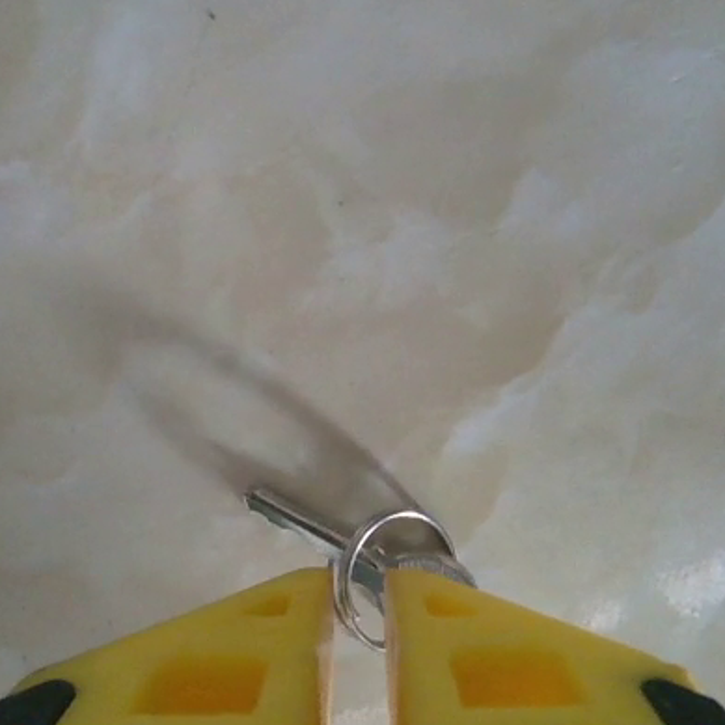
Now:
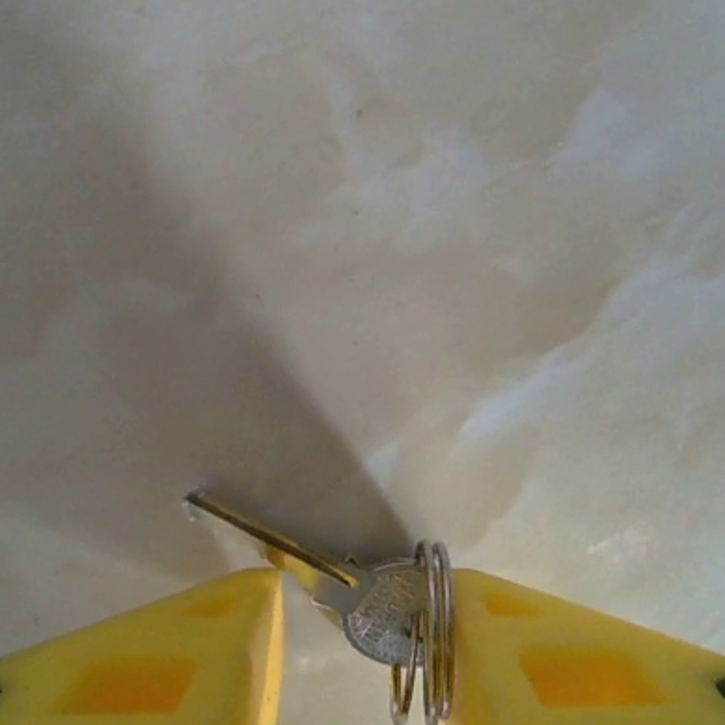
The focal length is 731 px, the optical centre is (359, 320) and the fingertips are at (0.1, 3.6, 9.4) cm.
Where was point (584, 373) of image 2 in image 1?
[541, 398]
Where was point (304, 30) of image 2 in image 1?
[294, 144]
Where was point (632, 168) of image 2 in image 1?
[564, 228]
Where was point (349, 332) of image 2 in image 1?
[346, 375]
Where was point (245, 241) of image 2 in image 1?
[258, 308]
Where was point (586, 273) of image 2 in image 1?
[534, 315]
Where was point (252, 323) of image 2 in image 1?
[269, 372]
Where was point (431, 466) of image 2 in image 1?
[423, 479]
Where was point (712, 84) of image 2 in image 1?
[624, 156]
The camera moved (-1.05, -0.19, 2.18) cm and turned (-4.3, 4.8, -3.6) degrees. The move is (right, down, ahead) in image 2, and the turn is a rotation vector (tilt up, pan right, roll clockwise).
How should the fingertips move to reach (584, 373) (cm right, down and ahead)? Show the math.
Same point in image 1: (541, 398)
Lens distortion: small
Corrected for the turn = (541, 398) rotated by (4.3, -4.8, 3.6) degrees = (473, 351)
Parallax in x = 473 − 584 = -111 px
Pixels from centre = 473 − 359 = 114 px
Depth = (focal length × move right − pixels from centre × move ahead) / parallax = (731 × (-1.05) − 114 × 2.18) / (-111) = (-767.55 − 248.52) / (-111) = -1016.07 / (-111) = 9.2 cm
Right of the camera = (x − centre x) × depth / focal length = (584 − 359) × 9.2 / 731 = 2.8 cm
Down from the camera = (y − centre y) × depth / focal length = (373 − 320) × 9.2 / 731 = 0.7 cm
Offset = (right, down, depth) − fingertips = (2.8, 0.7, 9.2) − (0.1, 3.6, 9.4) = (2.7, -2.9, -0.2) cm
Would the fingertips close on that exact spot? no
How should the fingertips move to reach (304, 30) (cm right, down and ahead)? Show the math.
Same point in image 1: (294, 144)
Lens distortion: small
Corrected for the turn = (294, 144) rotated by (4.3, -4.8, 3.6) degrees = (243, 77)
Parallax in x = 243 − 304 = -61 px
Pixels from centre = 243 − 359 = -116 px
Depth = (focal length × move right − pixels from centre × move ahead) / parallax = (731 × (-1.05) − (-116) × 2.18) / (-61) = (-767.55 − (-252.88)) / (-61) = -514.67 / (-61) = 8.4 cm
Right of the camera = (x − centre x) × depth / focal length = (304 − 359) × 8.4 / 731 = -0.6 cm
Down from the camera = (y − centre y) × depth / focal length = (30 − 320) × 8.4 / 731 = -3.3 cm
Offset = (right, down, depth) − fingertips = (-0.6, -3.3, 8.4) − (0.1, 3.6, 9.4) = (-0.7, -6.9, -1.0) cm
Would the fingertips close on that exact spot? no
